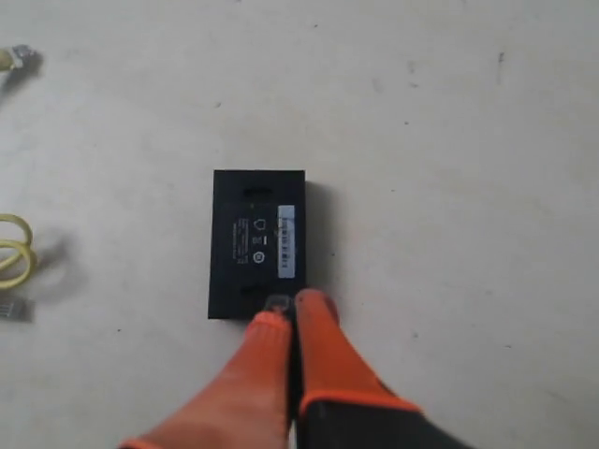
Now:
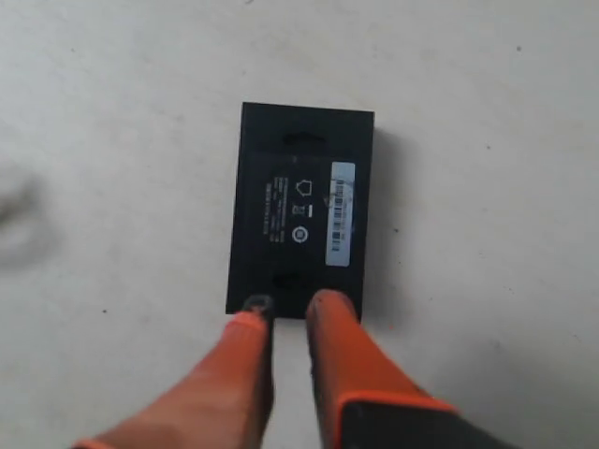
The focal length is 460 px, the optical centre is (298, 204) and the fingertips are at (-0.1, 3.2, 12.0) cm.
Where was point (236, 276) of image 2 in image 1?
[214, 290]
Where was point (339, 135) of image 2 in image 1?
[281, 187]
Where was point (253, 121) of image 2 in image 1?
[221, 182]
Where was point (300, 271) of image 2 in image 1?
[260, 283]
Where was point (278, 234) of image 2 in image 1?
[243, 258]
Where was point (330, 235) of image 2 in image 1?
[280, 256]
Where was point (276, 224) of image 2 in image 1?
[241, 251]
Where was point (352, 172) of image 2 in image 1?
[292, 211]
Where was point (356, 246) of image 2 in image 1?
[298, 263]
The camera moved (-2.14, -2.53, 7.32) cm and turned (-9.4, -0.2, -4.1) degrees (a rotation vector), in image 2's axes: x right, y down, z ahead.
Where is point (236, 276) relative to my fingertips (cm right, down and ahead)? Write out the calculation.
In image 1: (214, 290)
Lens distortion: small
With the camera's turn undone = (214, 290) rotated by (9.4, 0.2, 4.1) degrees = (214, 208)
Parallax in y = 208 - 276 = -68 px
Pixels from centre = 208 - 204 = 4 px
Depth = (focal length * move down - pixels from centre * move ahead) / parallax = (460 * (-2.53) - 4 * 7.32) / (-68) = (-1163.8 - 29.28) / (-68) = -1193.08 / (-68) = 17.5 cm
Right of the camera = (x - centre x) * depth / focal length = (236 - 298) * 17.5 / 460 = -2.4 cm
Down from the camera = (y - centre y) * depth / focal length = (276 - 204) * 17.5 / 460 = 2.7 cm
From the fingertips = (right, down, depth) - fingertips = (-2.4, 2.7, 17.5) - (-0.1, 3.2, 12.0) = (-2.3, -0.5, 5.5) cm
Between the fingers? no
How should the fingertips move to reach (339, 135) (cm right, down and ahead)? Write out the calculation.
In image 1: (281, 187)
Lens distortion: small
With the camera's turn undone = (281, 187) rotated by (9.4, 0.2, 4.1) degrees = (286, 109)
Parallax in x = 286 - 339 = -53 px
Pixels from centre = 286 - 298 = -12 px
Depth = (focal length * move right - pixels from centre * move ahead) / parallax = (460 * (-2.14) - (-12) * 7.32) / (-53) = (-984.4 - (-87.84)) / (-53) = -896.56 / (-53) = 16.9 cm
Right of the camera = (x - centre x) * depth / focal length = (339 - 298) * 16.9 / 460 = 1.5 cm
Down from the camera = (y - centre y) * depth / focal length = (135 - 204) * 16.9 / 460 = -2.5 cm
From the fingertips = (right, down, depth) - fingertips = (1.5, -2.5, 16.9) - (-0.1, 3.2, 12.0) = (1.6, -5.7, 4.9) cm
Between the fingers? no
